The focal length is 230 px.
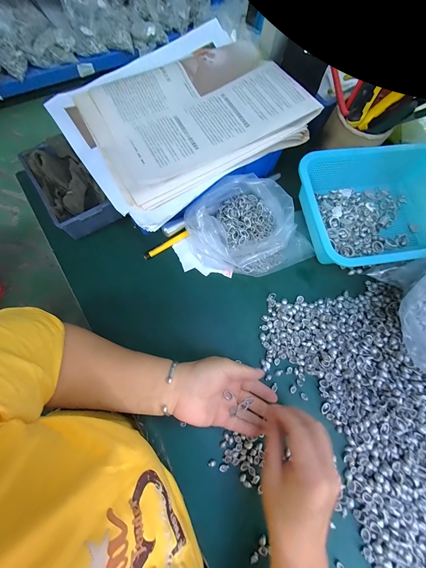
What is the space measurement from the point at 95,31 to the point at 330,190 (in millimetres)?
1598

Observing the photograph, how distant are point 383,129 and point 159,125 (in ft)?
1.089

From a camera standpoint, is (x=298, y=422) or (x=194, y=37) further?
(x=194, y=37)

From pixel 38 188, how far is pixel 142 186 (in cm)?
17.4

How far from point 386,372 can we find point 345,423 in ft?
0.304

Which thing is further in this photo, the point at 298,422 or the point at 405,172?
the point at 405,172

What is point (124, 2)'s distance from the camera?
3.919ft

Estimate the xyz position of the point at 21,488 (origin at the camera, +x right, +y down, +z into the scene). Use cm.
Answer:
(-10.0, 10.7, 12.1)

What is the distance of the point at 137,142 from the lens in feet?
1.003

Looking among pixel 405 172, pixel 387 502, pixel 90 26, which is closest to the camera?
pixel 387 502

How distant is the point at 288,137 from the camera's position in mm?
318

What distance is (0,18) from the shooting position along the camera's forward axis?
3.463ft

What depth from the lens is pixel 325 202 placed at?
16.37 inches

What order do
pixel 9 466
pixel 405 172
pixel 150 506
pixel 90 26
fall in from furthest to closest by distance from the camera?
pixel 90 26 → pixel 405 172 → pixel 150 506 → pixel 9 466

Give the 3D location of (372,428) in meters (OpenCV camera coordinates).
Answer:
(0.216, 0.196, 0.312)

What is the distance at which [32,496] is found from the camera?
12.2cm

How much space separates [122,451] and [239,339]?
20.2cm

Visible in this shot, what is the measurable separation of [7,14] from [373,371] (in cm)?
193.1

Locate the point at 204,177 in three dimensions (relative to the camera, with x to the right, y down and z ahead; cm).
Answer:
(-1.1, -13.5, 29.3)

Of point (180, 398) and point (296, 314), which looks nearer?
point (180, 398)

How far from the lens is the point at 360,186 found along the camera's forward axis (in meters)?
0.433

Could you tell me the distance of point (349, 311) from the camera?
35.8cm

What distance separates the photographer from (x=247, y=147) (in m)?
0.300
